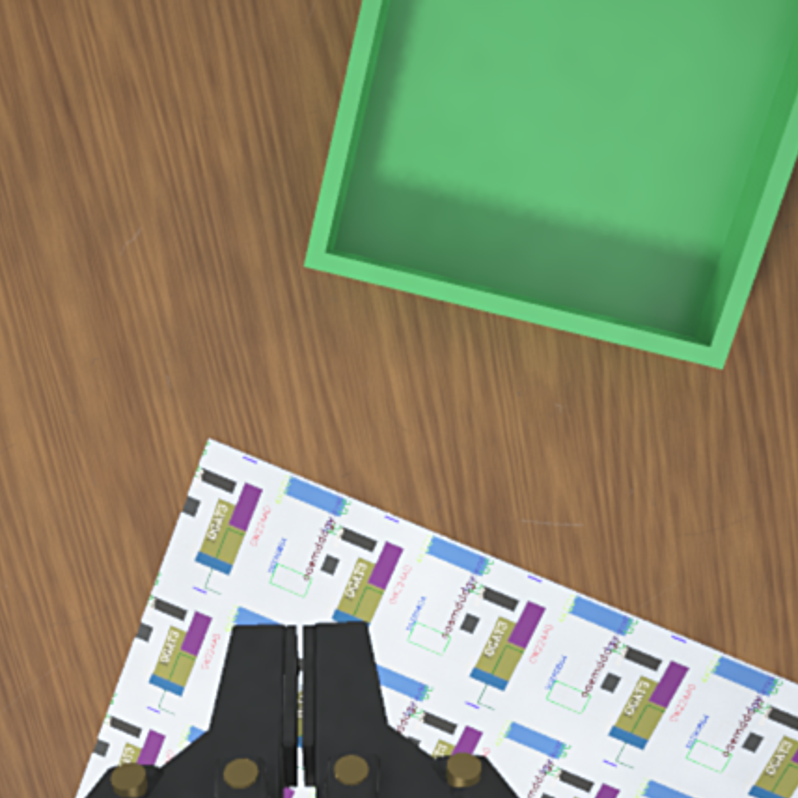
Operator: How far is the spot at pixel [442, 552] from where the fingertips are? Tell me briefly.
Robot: Around 0.187 metres, I'd say.
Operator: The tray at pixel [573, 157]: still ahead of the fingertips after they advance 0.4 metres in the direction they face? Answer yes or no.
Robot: no
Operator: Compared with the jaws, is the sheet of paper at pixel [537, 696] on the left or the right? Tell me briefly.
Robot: From what I can see, right.
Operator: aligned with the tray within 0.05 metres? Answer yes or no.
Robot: no
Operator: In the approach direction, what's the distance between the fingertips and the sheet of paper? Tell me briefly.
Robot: 0.130 metres.
